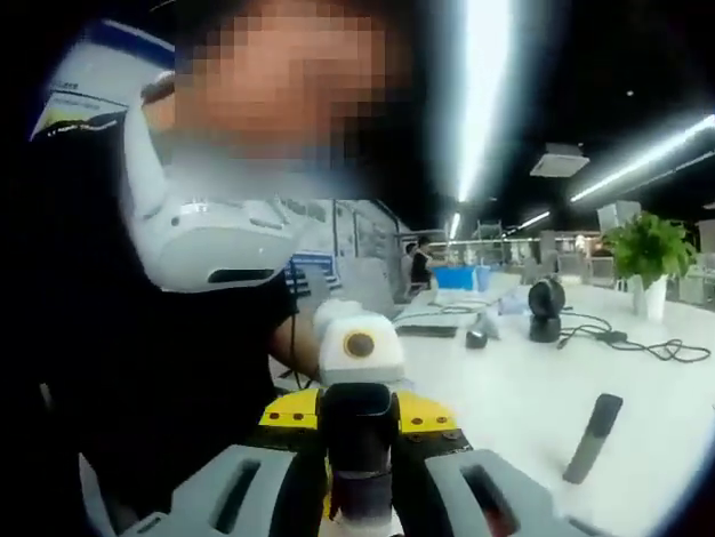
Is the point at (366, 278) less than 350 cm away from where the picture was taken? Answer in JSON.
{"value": true}
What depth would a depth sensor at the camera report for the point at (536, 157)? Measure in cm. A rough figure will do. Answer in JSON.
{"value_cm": 274}
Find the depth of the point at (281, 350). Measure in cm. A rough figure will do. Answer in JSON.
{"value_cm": 37}
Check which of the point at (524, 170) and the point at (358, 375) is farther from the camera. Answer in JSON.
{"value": "point at (524, 170)"}
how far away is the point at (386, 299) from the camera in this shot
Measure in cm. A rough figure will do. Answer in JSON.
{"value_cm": 156}
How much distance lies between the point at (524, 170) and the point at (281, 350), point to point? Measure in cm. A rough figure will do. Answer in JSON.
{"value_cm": 459}
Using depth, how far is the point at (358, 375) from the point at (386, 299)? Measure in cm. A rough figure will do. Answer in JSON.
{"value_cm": 137}
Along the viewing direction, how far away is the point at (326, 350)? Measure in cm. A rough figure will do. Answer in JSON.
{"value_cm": 21}
